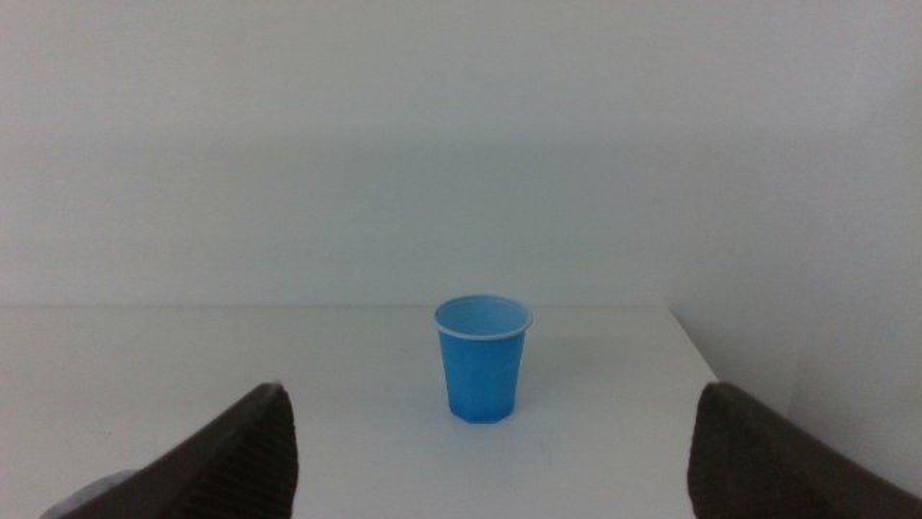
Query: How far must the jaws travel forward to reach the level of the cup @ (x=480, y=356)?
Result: 29.8 centimetres.
